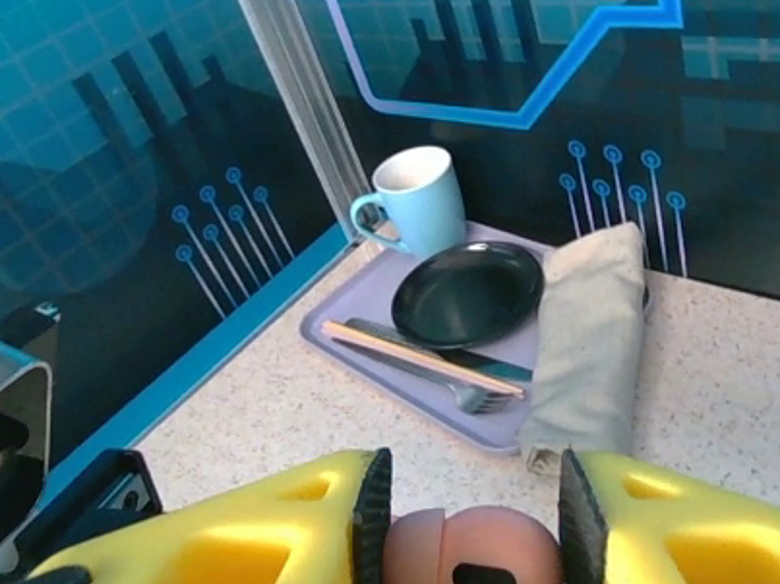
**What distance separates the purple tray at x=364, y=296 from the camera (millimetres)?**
It's 795 millimetres away.

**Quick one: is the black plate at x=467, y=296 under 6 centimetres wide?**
No.

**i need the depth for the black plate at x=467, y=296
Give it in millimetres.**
Somewhere near 741 millimetres.

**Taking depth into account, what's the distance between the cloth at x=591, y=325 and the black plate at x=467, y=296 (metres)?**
Straight line: 0.147 metres.

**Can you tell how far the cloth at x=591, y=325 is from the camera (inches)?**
Depth: 25.1 inches.

